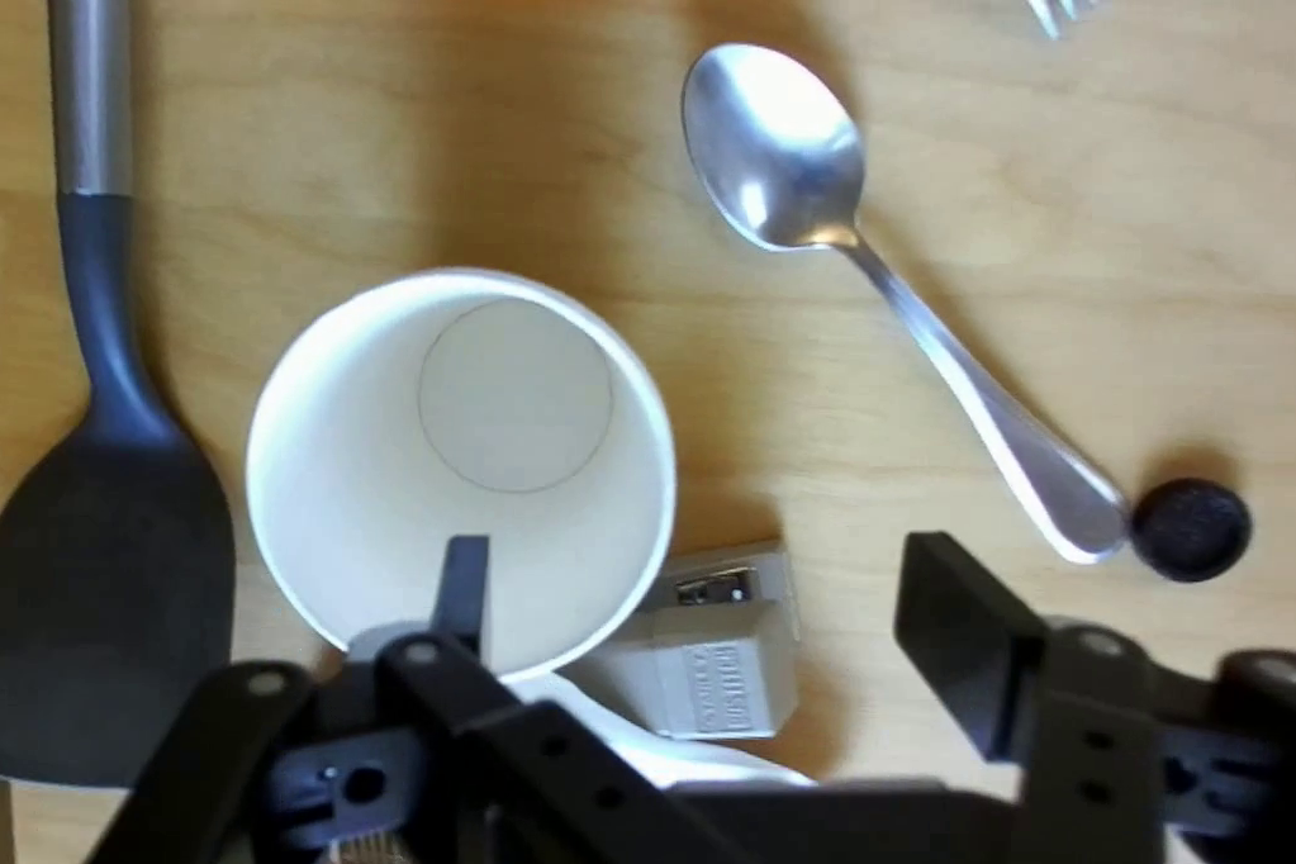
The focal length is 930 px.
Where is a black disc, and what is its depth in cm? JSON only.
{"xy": [1191, 530], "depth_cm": 27.7}
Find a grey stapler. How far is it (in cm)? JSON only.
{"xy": [715, 686], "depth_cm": 24.8}
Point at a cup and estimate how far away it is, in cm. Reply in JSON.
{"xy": [525, 393], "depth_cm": 29.0}
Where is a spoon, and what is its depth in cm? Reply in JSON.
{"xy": [778, 147], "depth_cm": 25.5}
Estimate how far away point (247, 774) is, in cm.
9.5
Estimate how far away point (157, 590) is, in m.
0.30
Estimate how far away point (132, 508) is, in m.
0.30
